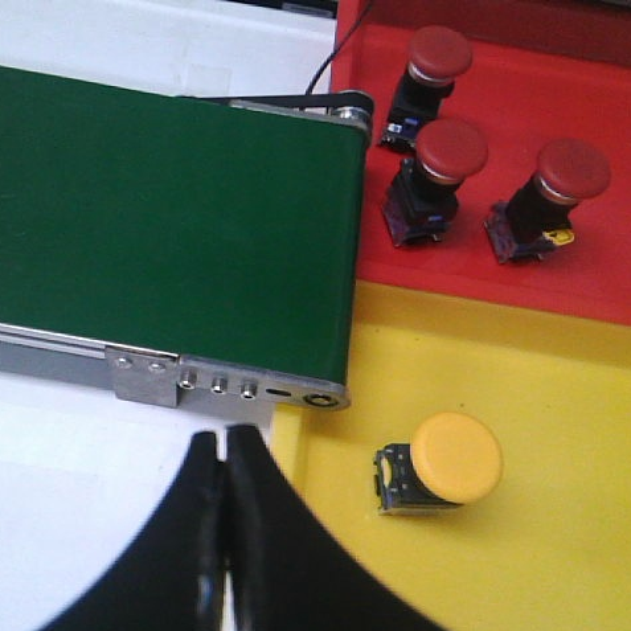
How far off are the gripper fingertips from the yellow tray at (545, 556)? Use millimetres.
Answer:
281 millimetres
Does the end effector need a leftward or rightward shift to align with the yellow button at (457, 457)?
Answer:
right
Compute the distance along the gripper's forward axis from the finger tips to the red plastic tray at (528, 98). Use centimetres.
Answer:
38.9 centimetres
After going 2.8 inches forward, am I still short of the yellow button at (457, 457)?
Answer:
yep
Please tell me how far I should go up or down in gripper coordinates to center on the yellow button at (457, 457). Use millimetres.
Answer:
down by 84 millimetres
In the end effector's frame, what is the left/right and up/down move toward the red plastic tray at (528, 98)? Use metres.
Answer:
right by 0.212 metres, up by 0.043 metres
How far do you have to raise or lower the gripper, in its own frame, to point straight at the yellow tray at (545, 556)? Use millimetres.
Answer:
down by 163 millimetres
